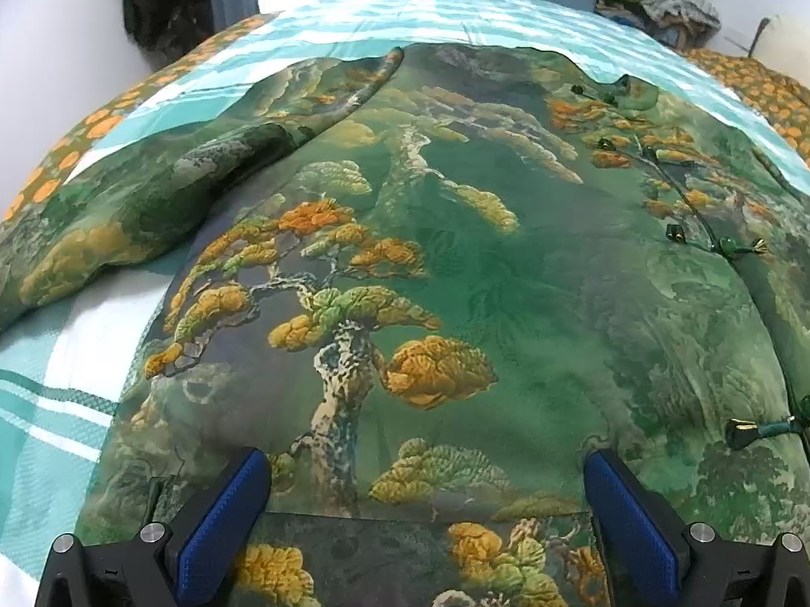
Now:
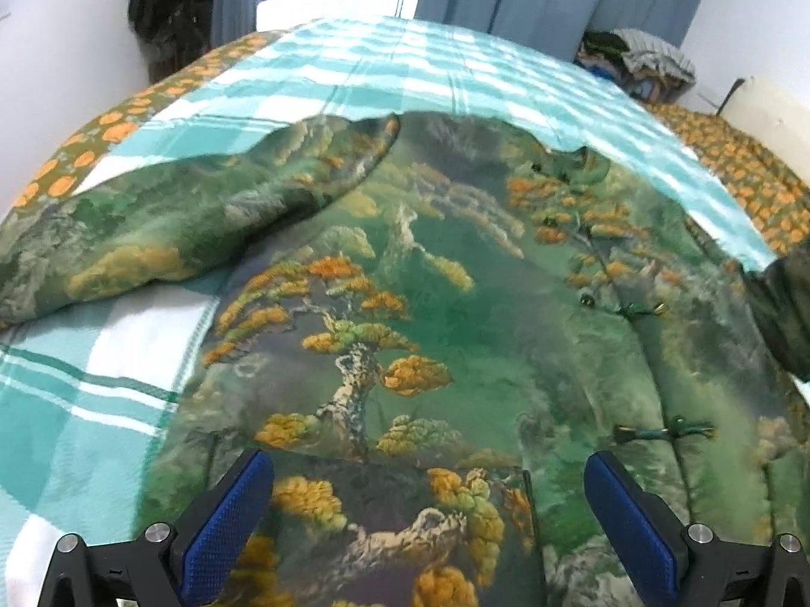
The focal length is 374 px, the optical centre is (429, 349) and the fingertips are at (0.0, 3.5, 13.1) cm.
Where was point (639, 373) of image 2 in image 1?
[756, 335]
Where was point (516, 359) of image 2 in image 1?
[587, 337]
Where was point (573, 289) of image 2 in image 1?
[655, 218]
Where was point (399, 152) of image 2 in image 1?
[404, 78]
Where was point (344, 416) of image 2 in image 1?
[326, 450]
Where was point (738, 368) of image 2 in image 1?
out of view
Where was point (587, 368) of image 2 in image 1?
[690, 337]
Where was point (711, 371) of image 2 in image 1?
out of view
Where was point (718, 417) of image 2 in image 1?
out of view
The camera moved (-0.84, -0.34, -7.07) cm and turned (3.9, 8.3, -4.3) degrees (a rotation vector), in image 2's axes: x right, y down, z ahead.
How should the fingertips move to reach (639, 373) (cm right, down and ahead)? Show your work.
In image 1: (756, 335)
Lens distortion: too large to triangulate
Estimated depth ≈ 19.7 cm
Right of the camera ≈ 12.5 cm
Down from the camera ≈ 1.4 cm
From the fingertips = (right, down, depth) - fingertips = (12.5, 1.4, 19.7) - (0.0, 3.5, 13.1) = (12.5, -2.1, 6.6) cm
Between the fingers? no
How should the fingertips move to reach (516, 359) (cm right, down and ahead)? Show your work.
In image 1: (587, 337)
Lens distortion: too large to triangulate
Estimated depth ≈ 19.6 cm
Right of the camera = (x - centre x) × depth / focal length = (516 - 429) × 19.6 / 374 = 4.6 cm
Down from the camera = (y - centre y) × depth / focal length = (359 - 349) × 19.6 / 374 = 0.5 cm
From the fingertips = (right, down, depth) - fingertips = (4.6, 0.5, 19.6) - (0.0, 3.5, 13.1) = (4.6, -3.0, 6.5) cm
Between the fingers? no
